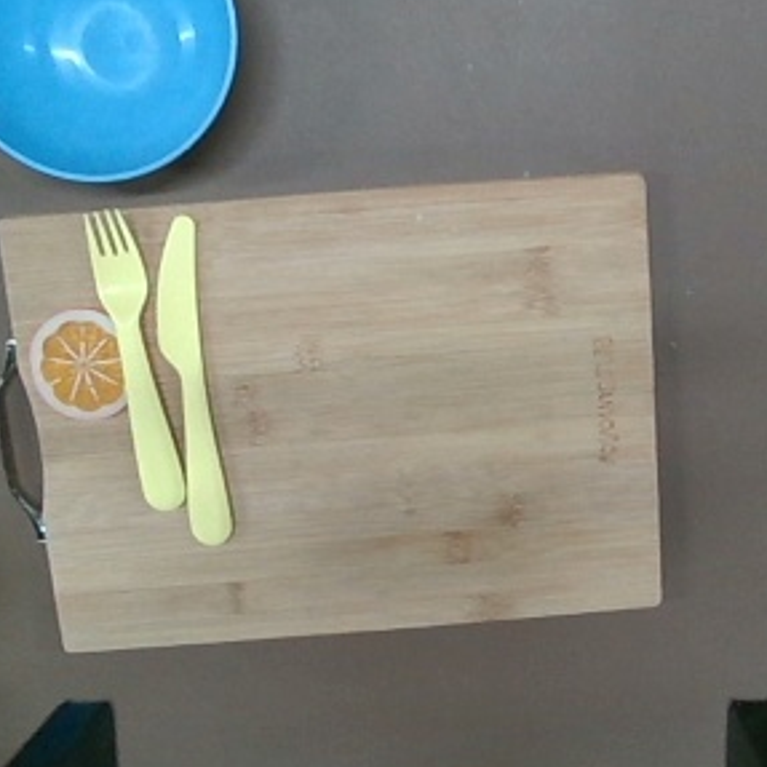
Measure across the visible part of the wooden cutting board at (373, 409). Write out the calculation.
Physical size ≈ 32.2 cm
Edges: (38, 435), (654, 389)
Size in the image = √((654 - 38)² + (435 - 389)²) = 618 px
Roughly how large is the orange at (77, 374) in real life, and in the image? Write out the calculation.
Physical size ≈ 5.6 cm
Edges: (77, 311), (77, 418)
Size in the image = 418 - 311 = 107 px
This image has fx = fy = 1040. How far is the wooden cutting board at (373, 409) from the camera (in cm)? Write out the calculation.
Depth = focal length × physical size / size in the image = 1040 × 32.2 / 618 = 54.2 cm
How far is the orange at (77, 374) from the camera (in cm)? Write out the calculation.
Depth = focal length × physical size / size in the image = 1040 × 5.6 / 107 = 54.4 cm
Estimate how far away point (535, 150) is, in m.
0.538
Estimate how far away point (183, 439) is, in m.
0.537
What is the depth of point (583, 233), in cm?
53.0
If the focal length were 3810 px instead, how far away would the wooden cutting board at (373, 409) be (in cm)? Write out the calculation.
Depth = focal length × physical size / size in the image = 3810 × 32.2 / 618 = 198.5 cm
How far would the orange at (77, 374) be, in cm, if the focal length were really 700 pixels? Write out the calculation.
Depth = focal length × physical size / size in the image = 700 × 5.6 / 107 = 36.6 cm
